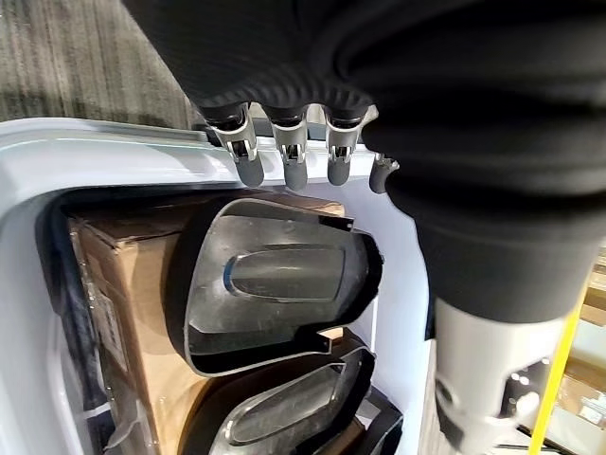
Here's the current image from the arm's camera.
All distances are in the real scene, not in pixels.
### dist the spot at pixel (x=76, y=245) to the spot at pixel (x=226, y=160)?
Looks like 19 centimetres.

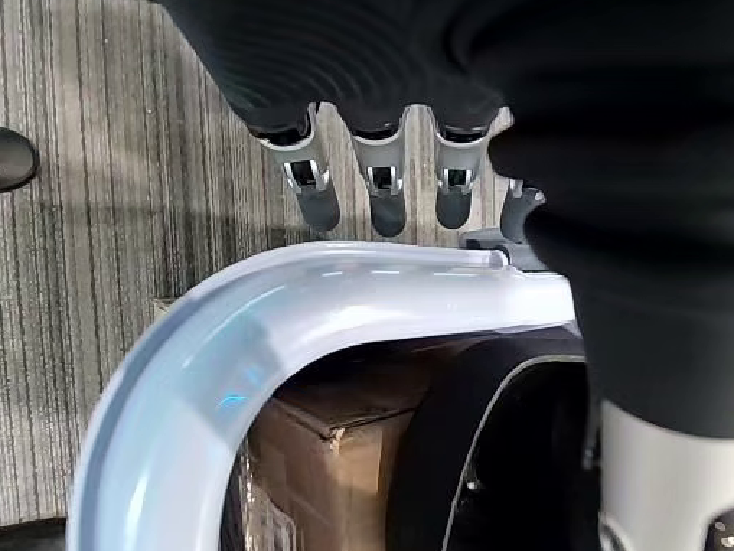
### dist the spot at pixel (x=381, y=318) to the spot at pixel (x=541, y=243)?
Looks like 6 centimetres.

